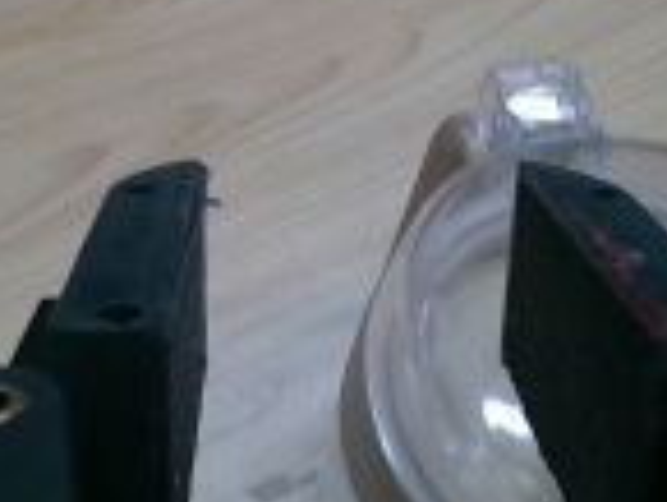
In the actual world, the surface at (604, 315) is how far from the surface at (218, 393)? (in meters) ~0.170 meters
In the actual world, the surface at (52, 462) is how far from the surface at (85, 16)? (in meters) ~0.277 meters
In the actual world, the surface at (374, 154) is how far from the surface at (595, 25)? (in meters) ~0.110 meters
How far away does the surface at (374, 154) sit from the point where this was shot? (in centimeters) ~29.9 centimeters
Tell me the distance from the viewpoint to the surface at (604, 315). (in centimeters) ~8.2 centimeters
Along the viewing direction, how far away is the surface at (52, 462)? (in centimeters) ~6.2 centimeters
